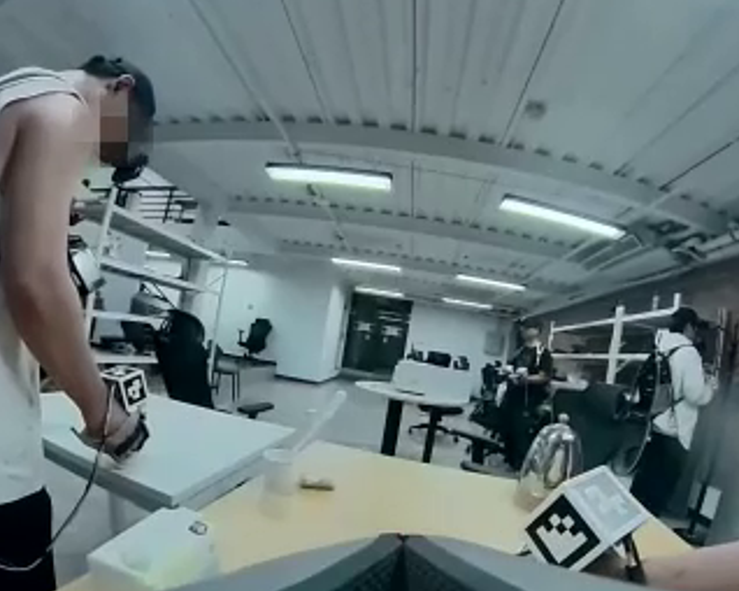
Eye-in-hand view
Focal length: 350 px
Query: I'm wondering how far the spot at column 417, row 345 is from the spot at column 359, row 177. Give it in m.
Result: ~3.1 m
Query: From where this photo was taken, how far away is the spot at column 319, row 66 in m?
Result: Around 2.3 m.
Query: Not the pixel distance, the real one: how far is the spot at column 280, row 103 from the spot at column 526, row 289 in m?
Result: The distance is about 3.9 m.
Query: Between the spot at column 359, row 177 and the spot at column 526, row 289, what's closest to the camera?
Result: The spot at column 359, row 177.
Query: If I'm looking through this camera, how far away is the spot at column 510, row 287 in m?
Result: 4.9 m from the camera.
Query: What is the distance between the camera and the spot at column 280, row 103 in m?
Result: Roughly 2.8 m.
